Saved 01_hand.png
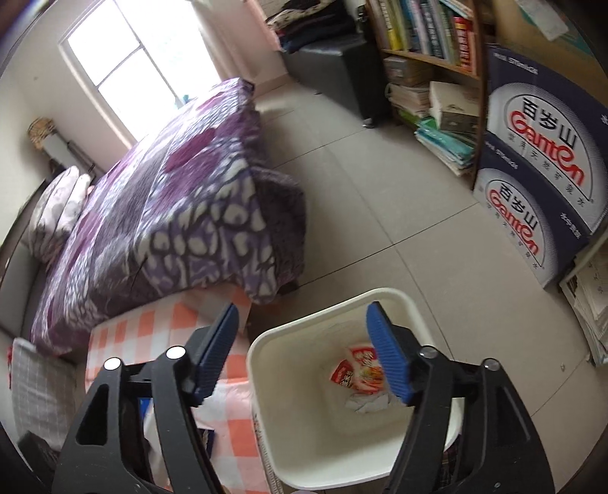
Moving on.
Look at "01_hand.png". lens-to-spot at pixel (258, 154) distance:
19.0 inches
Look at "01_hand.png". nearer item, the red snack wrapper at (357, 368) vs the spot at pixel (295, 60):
The red snack wrapper at (357, 368)
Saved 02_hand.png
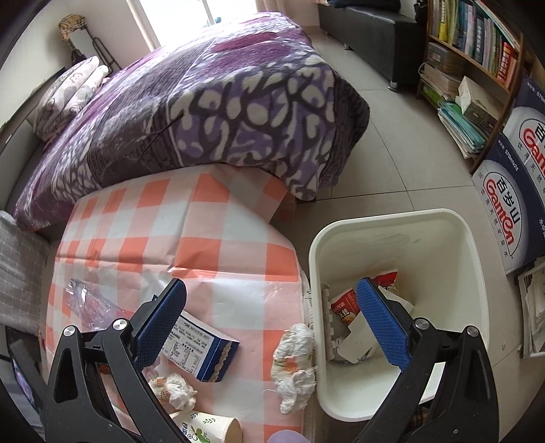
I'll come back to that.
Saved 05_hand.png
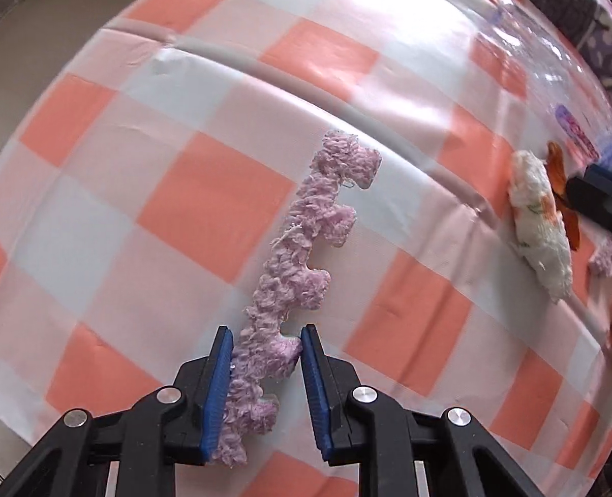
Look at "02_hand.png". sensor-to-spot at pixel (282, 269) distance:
9.4 inches
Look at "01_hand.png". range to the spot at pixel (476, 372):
2.4 inches
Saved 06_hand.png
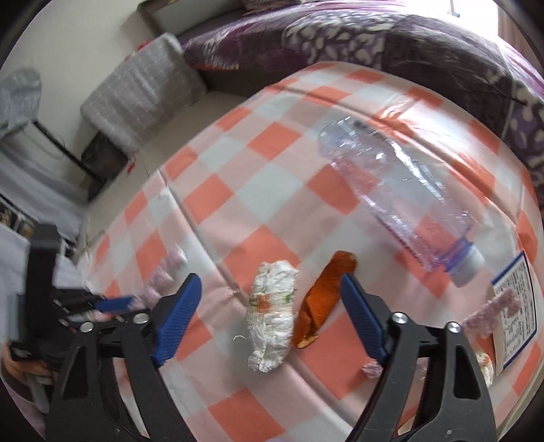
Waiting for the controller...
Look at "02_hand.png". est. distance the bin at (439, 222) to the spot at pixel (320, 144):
8.2 inches
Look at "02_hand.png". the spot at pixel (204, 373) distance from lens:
6.2 inches
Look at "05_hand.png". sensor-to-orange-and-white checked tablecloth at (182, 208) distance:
5.2 inches
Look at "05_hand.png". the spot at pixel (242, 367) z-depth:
4.1 inches
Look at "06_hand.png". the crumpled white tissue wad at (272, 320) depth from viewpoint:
5.5 inches
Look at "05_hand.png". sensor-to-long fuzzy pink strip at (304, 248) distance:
4.6 inches
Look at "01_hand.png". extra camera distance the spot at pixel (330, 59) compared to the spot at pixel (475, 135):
9.7 inches
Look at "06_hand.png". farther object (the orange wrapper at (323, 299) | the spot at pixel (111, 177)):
The spot at pixel (111, 177)
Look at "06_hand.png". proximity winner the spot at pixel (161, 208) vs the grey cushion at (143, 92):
The spot at pixel (161, 208)
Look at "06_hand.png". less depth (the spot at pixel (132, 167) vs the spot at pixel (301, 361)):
The spot at pixel (301, 361)
